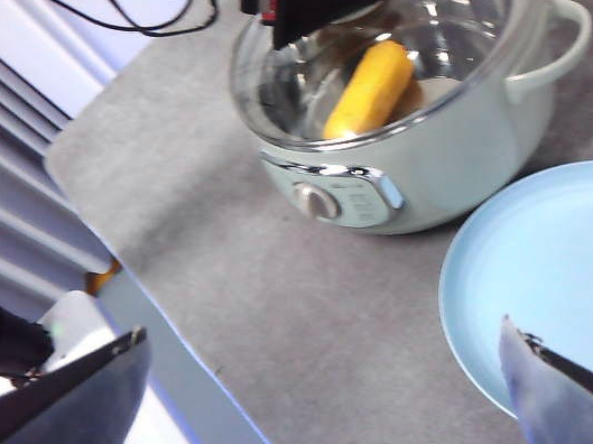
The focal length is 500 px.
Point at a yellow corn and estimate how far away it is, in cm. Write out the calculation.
Position in the image: (368, 89)
Opposite edges: (348, 83), (394, 109)
Size in pixels = sqrt((394 - 348)^2 + (109 - 83)^2) = 53 px
True size: about 4.5 cm
Depth = focal length * true size / size in pixels = 500 * 4.5 / 53 = 42.5 cm
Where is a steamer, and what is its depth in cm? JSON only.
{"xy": [410, 167], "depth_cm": 34.3}
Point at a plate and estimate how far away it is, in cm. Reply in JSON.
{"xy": [578, 268], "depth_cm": 35.8}
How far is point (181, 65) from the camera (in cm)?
73.5
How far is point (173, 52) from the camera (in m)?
0.762
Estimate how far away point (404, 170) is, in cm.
34.5
